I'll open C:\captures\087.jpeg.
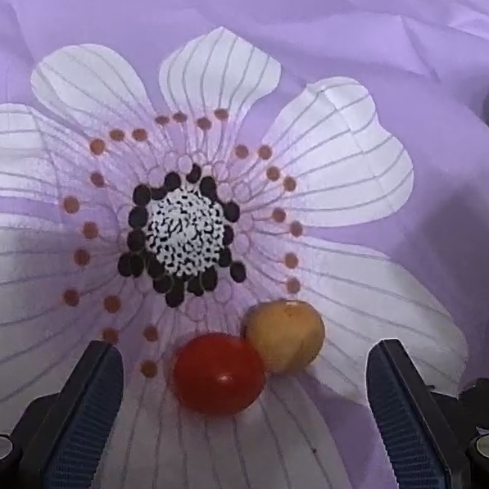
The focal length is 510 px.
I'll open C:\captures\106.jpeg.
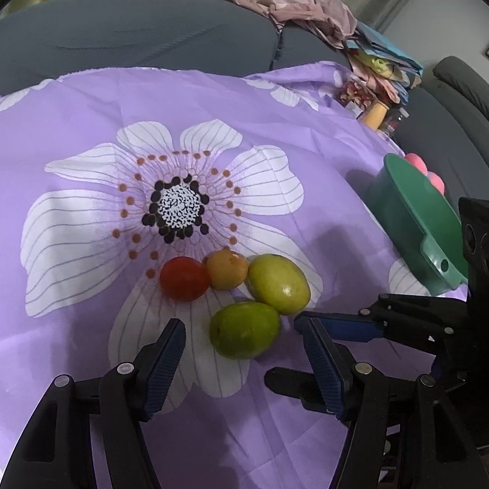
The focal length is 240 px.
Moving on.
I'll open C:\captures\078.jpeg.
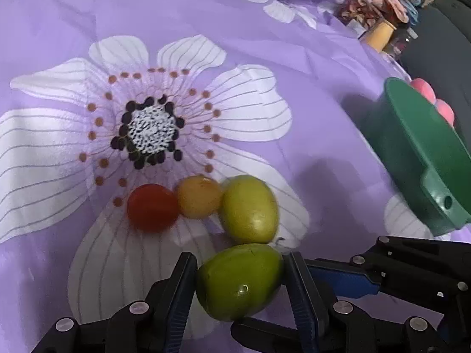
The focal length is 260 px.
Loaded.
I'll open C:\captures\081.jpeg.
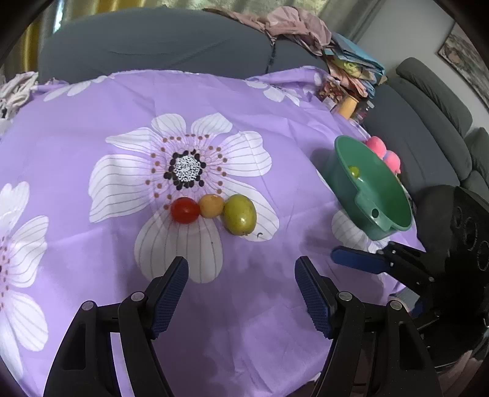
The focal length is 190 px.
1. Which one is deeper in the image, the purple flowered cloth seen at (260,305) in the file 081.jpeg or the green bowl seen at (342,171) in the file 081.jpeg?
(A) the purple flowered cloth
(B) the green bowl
B
